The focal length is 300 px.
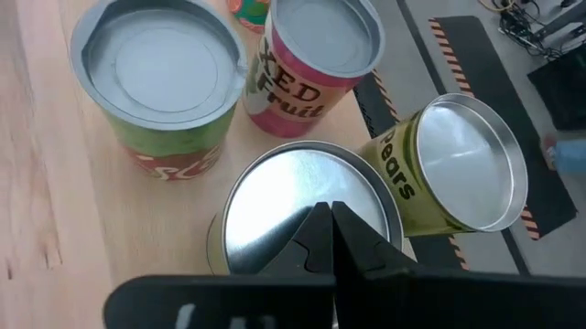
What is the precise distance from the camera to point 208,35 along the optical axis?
130 millimetres

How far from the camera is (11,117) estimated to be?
11.29 inches

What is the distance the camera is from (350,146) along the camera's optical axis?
0.230 metres

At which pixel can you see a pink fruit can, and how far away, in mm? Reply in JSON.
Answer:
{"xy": [316, 46], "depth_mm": 147}

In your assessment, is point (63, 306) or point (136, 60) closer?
point (136, 60)

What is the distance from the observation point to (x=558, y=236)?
1.662 m

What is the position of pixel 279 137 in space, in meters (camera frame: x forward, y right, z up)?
(0.211, -0.012, 0.020)

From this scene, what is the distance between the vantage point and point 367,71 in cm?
14.9

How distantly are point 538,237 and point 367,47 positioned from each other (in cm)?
199.2

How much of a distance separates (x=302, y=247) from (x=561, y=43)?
9.370 feet

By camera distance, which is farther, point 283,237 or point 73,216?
point 73,216

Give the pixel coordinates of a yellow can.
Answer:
[293, 196]

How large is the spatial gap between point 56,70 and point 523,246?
77.91 inches

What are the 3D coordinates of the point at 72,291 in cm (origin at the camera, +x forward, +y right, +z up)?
(26.5, -20.3, -11.3)

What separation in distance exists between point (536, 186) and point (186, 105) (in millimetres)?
2155

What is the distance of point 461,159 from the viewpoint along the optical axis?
5.10 inches

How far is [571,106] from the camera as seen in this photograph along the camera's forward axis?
1.872 metres

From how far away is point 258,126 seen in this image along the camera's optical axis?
0.207 metres

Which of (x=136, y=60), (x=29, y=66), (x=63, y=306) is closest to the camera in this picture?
(x=136, y=60)
